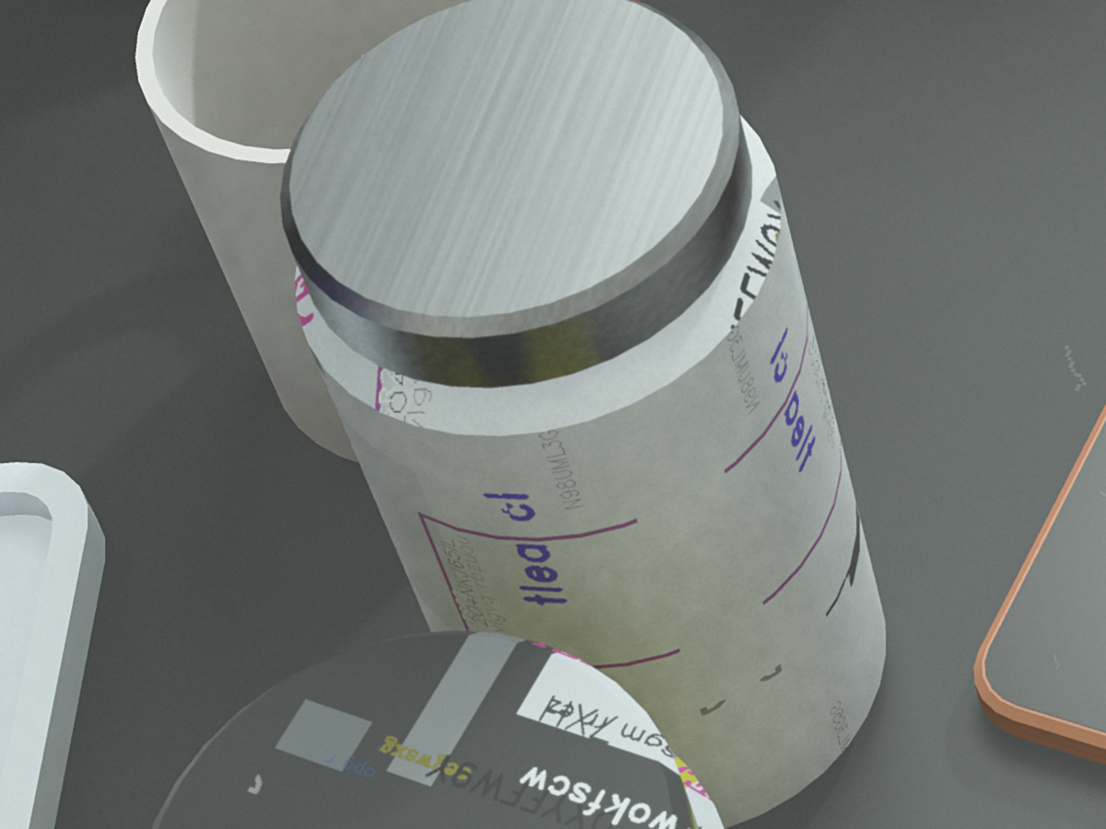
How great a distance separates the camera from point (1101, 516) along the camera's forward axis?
1.848 feet

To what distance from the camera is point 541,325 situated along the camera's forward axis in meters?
0.45

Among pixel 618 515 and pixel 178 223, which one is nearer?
pixel 618 515

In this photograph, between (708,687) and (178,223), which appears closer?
(708,687)

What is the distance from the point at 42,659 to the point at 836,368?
0.15 metres

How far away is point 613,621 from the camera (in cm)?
49.8

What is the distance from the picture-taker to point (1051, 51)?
25.40 inches

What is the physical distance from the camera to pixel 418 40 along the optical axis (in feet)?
1.60

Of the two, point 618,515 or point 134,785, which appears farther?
point 134,785

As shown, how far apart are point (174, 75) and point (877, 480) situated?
0.14 metres

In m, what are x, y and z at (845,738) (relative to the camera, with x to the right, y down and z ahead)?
(0.048, 0.053, 0.546)

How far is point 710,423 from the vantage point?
0.47m

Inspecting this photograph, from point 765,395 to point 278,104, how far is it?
0.17m

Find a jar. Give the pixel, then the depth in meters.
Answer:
(593, 373), 0.462 meters

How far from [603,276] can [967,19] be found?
225mm

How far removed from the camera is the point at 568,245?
1.497ft

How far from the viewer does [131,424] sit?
0.64m

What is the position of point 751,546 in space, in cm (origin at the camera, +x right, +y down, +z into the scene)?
(3.0, 2.0, 49.7)
